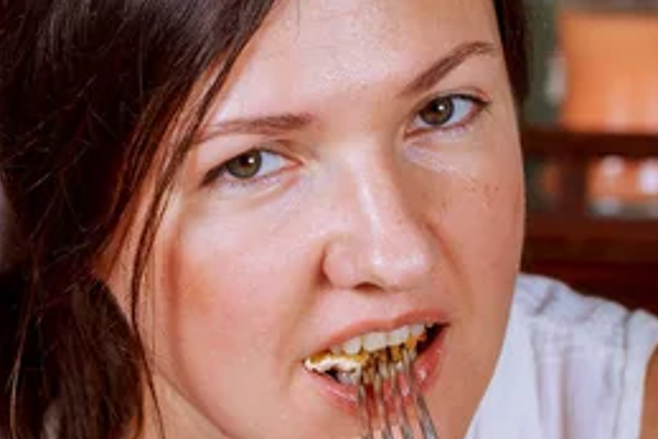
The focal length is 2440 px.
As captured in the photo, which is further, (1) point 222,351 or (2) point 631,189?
(2) point 631,189

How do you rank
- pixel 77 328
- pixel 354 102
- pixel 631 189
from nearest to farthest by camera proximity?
pixel 354 102 → pixel 77 328 → pixel 631 189

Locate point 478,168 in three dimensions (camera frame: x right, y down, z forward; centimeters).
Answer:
(8, -3, 131)

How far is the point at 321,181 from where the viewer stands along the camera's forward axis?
1257 millimetres

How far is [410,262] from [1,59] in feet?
0.97

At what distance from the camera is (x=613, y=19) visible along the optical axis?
260cm

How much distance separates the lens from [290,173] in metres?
1.26

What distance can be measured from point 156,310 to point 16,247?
0.85 feet

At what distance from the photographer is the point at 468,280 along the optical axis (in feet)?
4.27

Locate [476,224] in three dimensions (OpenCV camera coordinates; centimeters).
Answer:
(8, 0, 130)

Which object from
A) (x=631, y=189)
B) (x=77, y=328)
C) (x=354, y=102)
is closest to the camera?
(x=354, y=102)

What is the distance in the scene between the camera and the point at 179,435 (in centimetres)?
150

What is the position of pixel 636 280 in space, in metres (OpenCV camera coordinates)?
(0.31, 0.06, 2.46)

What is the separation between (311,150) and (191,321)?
12cm

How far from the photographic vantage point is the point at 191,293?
1.29m

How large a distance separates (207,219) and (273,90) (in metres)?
0.08

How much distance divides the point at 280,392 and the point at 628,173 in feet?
4.50

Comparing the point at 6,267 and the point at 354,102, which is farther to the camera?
the point at 6,267

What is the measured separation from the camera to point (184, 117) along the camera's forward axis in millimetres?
1270

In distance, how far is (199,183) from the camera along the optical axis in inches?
50.2

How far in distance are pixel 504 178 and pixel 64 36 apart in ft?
0.82

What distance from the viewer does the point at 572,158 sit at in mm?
2335

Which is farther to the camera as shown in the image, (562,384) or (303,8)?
(562,384)
